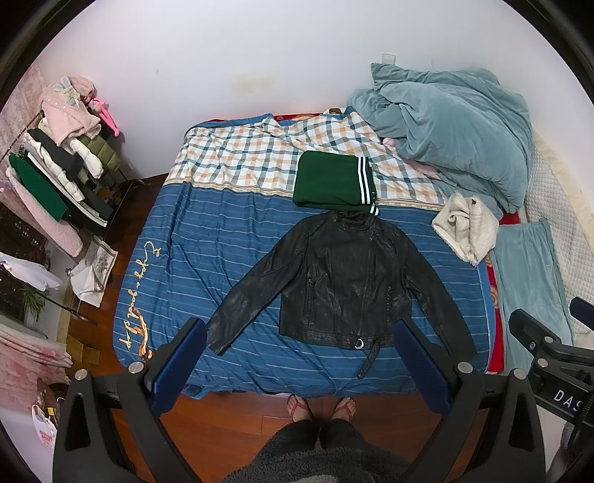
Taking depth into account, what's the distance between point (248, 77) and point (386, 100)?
approximately 78.2 cm
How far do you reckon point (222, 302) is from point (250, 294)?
approximately 10.0 cm
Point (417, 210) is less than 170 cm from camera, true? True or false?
true
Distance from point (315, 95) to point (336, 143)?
approximately 41.8 cm
